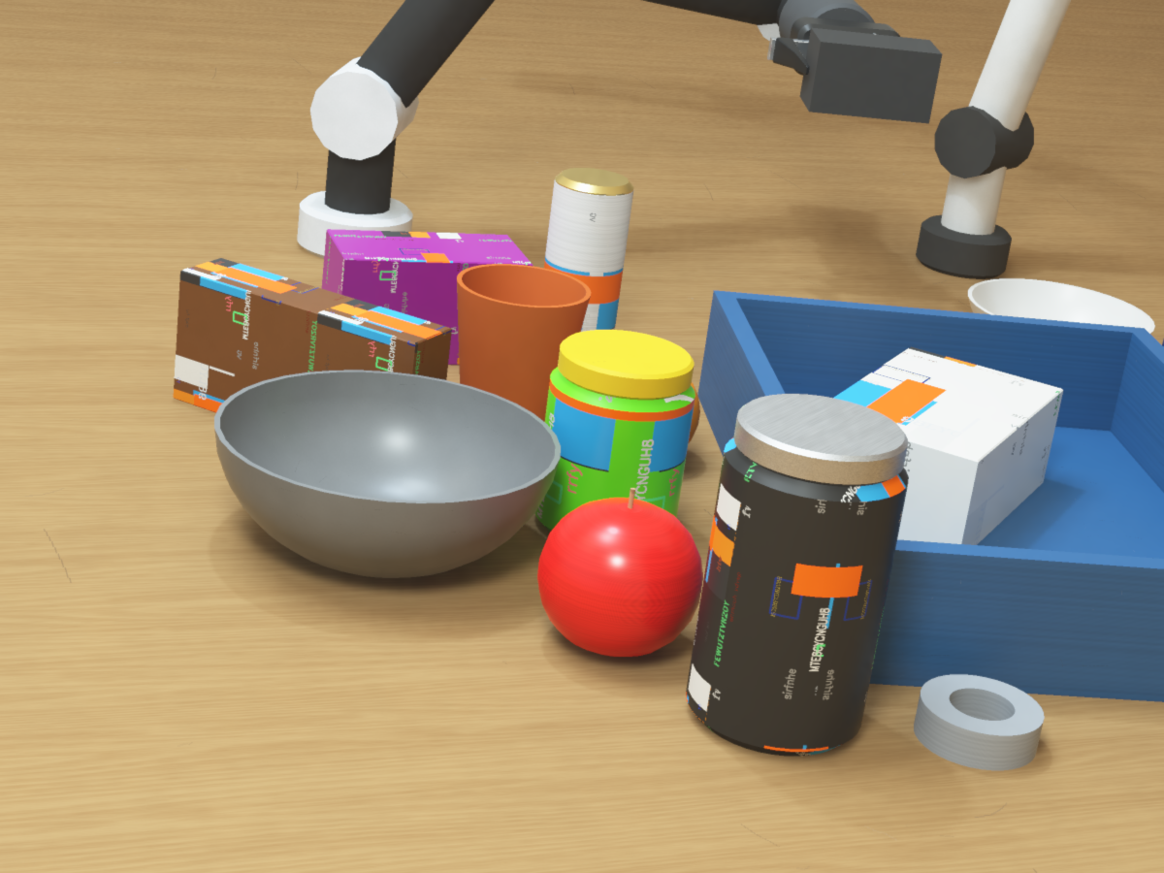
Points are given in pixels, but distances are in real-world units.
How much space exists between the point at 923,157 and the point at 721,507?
127.4cm

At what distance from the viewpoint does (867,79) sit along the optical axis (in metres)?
1.543

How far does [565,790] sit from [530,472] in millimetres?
266

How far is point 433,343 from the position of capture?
125.1cm

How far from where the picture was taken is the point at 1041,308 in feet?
5.474

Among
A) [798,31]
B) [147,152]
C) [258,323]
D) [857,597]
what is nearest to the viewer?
[857,597]

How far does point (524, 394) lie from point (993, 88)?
2.070ft

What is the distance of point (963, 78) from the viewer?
2615mm

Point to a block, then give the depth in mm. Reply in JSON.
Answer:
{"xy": [870, 76], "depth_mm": 1542}

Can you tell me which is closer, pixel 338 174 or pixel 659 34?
pixel 338 174

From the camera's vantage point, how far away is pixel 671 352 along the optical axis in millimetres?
1203

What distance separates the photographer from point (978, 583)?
107.6cm

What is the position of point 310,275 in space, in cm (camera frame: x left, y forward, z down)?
(20.0, 159.3, -11.9)

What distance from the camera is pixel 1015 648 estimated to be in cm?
109.2

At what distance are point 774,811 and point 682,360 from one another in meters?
0.312

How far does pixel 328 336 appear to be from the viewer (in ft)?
4.140

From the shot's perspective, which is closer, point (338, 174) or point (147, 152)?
point (338, 174)

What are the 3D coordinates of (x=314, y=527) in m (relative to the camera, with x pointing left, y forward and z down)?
(0.134, 1.079, 0.045)
